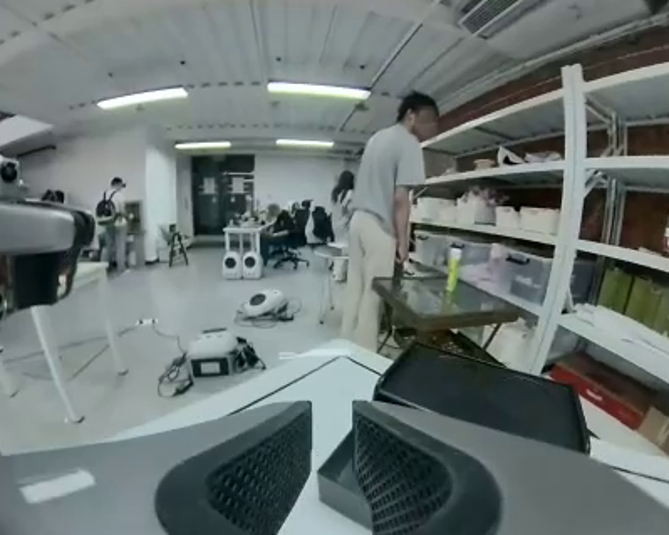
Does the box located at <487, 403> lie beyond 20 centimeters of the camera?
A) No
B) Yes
B

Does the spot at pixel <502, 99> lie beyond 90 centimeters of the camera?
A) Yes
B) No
A

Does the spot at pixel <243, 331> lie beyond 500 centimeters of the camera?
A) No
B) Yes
A

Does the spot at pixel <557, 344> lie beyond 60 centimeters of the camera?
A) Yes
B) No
A

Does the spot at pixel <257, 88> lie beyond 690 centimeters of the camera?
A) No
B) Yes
A

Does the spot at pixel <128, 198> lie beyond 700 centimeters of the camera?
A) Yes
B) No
B

